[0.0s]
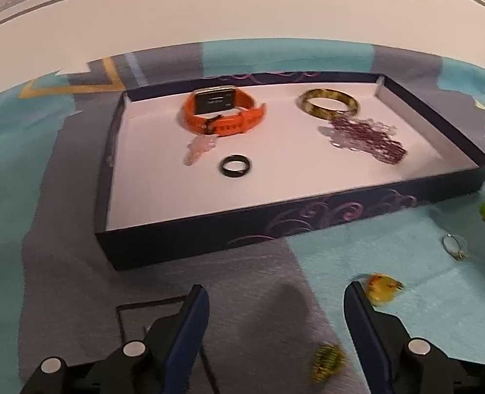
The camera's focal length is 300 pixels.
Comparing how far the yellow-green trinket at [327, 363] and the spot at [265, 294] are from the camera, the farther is the spot at [265, 294].
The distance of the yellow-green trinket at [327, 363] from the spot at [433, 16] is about 54.8 centimetres.
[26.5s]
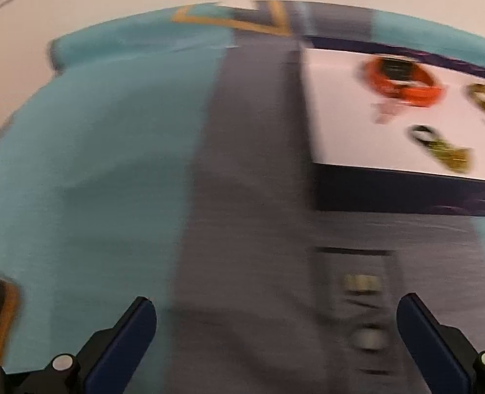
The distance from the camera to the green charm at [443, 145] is 17.2 centimetres.
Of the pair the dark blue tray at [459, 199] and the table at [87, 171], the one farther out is the table.
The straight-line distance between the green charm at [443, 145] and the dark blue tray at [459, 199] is 6.1 centimetres.
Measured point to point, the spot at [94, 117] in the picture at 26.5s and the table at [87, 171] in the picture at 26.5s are 7.3 centimetres apart.
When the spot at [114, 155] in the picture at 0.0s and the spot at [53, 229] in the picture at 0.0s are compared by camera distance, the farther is the spot at [114, 155] in the picture at 0.0s.
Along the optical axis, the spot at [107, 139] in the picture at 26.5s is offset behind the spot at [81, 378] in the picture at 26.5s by 14.6 centimetres.
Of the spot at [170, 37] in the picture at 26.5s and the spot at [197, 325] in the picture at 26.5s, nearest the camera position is the spot at [197, 325] in the picture at 26.5s.
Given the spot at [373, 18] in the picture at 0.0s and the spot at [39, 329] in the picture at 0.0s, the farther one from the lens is the spot at [373, 18] in the picture at 0.0s.
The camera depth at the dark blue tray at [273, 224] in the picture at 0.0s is 16.2 centimetres.
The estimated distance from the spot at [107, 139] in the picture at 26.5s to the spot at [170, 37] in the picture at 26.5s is 19.6 centimetres.
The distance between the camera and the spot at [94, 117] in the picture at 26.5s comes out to 23.1 centimetres.
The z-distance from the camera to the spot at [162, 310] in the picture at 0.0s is 14.0 centimetres.
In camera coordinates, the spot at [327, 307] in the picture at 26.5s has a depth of 11.7 centimetres.
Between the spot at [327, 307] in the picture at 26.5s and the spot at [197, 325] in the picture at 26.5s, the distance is 5.6 centimetres.
